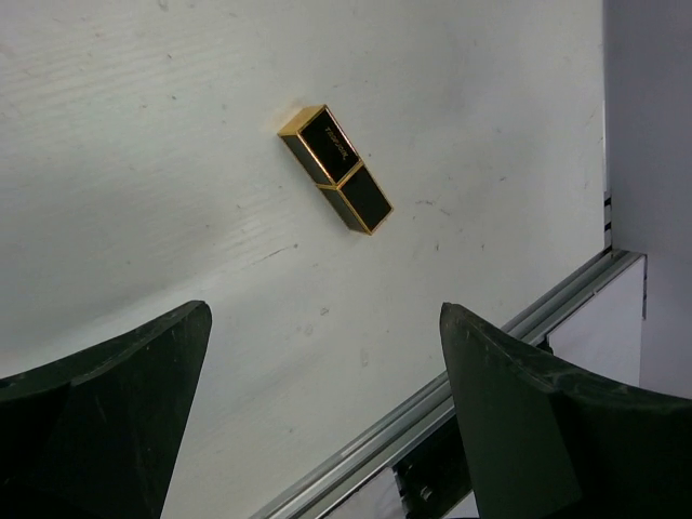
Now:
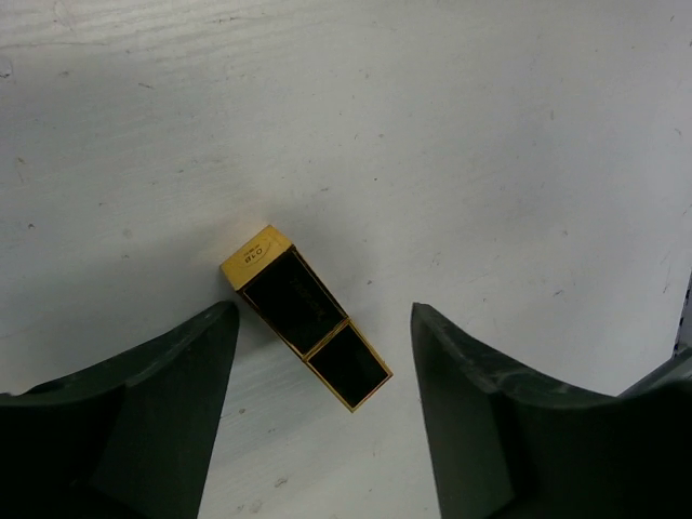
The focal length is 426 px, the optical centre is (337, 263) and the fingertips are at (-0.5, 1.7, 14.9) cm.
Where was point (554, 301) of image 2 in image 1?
[500, 185]
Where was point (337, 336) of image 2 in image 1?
[357, 172]
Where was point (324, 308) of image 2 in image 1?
[347, 151]
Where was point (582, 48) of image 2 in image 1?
out of view
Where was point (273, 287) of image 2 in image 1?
[315, 132]
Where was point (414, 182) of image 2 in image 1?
[390, 85]
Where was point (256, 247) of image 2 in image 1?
[300, 115]
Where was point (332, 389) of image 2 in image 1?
[356, 213]
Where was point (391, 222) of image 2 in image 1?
[379, 112]
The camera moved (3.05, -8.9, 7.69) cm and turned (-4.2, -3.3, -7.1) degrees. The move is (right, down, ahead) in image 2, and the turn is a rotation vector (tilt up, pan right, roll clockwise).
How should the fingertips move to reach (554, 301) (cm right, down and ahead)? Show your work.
Same point in image 1: (500, 185)
Lens distortion: small
Corrected for the turn = (500, 185) rotated by (4.2, 3.3, 7.1) degrees = (542, 173)
Parallax in y = 173 - 301 = -128 px
Pixels from centre = 173 - 263 = -90 px
Depth = (focal length * move down - pixels from centre * move ahead) / parallax = (426 * (-8.9) - (-90) * 7.69) / (-128) = (-3791.4 - (-692.1)) / (-128) = -3099.3 / (-128) = 24.2 cm
Right of the camera = (x - centre x) * depth / focal length = (554 - 337) * 24.2 / 426 = 12.3 cm
Down from the camera = (y - centre y) * depth / focal length = (301 - 263) * 24.2 / 426 = 2.2 cm
Offset = (right, down, depth) - fingertips = (12.3, 2.2, 24.2) - (-0.5, 1.7, 14.9) = (12.8, 0.5, 9.3) cm
Between the fingers? no
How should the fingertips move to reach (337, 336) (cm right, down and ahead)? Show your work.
Same point in image 1: (357, 172)
Lens distortion: small
Corrected for the turn = (357, 172) rotated by (4.2, 3.3, 7.1) degrees = (396, 143)
Parallax in y = 143 - 336 = -193 px
Pixels from centre = 143 - 263 = -120 px
Depth = (focal length * move down - pixels from centre * move ahead) / parallax = (426 * (-8.9) - (-120) * 7.69) / (-193) = (-3791.4 - (-922.8)) / (-193) = -2868.6 / (-193) = 14.9 cm
Right of the camera = (x - centre x) * depth / focal length = (337 - 337) * 14.9 / 426 = 0.0 cm
Down from the camera = (y - centre y) * depth / focal length = (336 - 263) * 14.9 / 426 = 2.6 cm
Offset = (right, down, depth) - fingertips = (0.0, 2.6, 14.9) - (-0.5, 1.7, 14.9) = (0.5, 0.9, 0.0) cm
Between the fingers? yes
